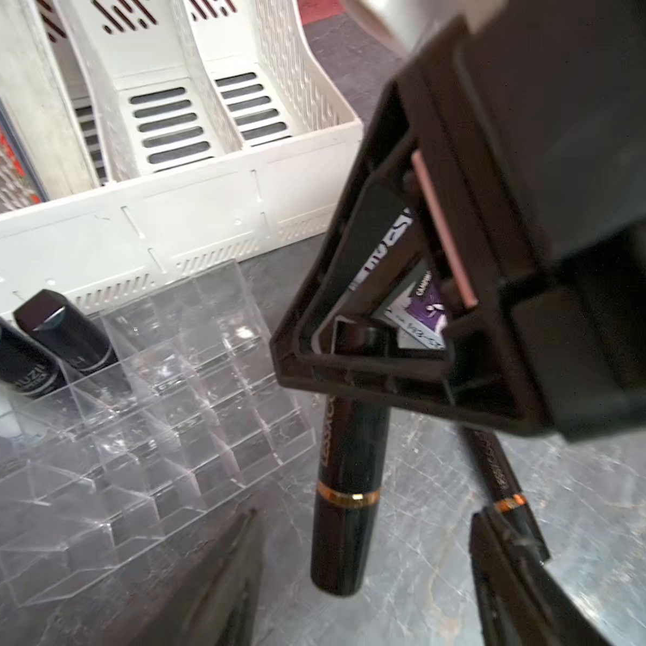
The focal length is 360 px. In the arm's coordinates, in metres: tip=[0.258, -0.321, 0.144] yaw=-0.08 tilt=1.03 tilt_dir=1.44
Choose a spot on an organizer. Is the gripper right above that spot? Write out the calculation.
Organizer: pixel (132, 449)
Going straight down, the gripper lands at: (364, 529)
Error right in the picture ≈ -0.134 m
Error up in the picture ≈ 0.048 m
Picture right, in the arm's axes = (cos(yaw), sin(yaw)) = (cos(-0.08), sin(-0.08)) = (0.997, -0.080)
Picture up, in the arm's axes = (-sin(yaw), cos(yaw)) = (0.080, 0.997)
Move = error right * picture right + error up * picture up = -0.134 * (0.997, -0.080) + 0.048 * (0.080, 0.997) = (-0.130, 0.059) m
Goal = tip + move = (0.258, -0.321) + (-0.130, 0.059) = (0.128, -0.262) m
Length of the move = sqrt((-0.130)^2 + 0.059^2) = 0.143 m
Lined up (within 0.02 m)? 0.143 >= 0.02, so no
